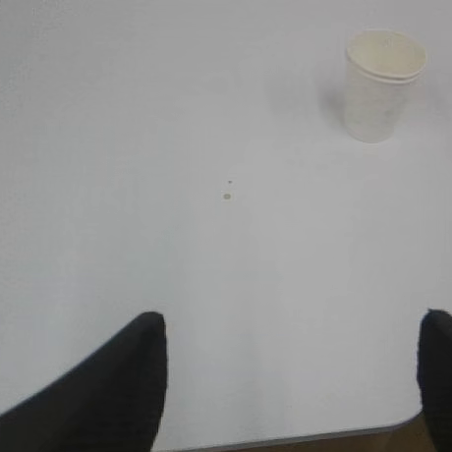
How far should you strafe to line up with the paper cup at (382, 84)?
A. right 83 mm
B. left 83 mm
A
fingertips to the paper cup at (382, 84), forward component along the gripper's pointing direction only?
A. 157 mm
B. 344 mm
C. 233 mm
B
